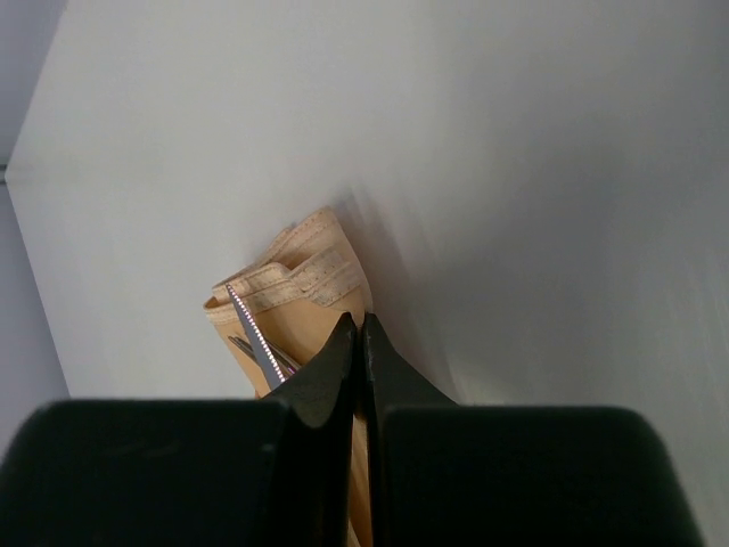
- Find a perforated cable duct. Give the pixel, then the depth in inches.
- I can't see the perforated cable duct here.
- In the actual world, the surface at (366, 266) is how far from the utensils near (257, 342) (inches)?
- 1.9 inches
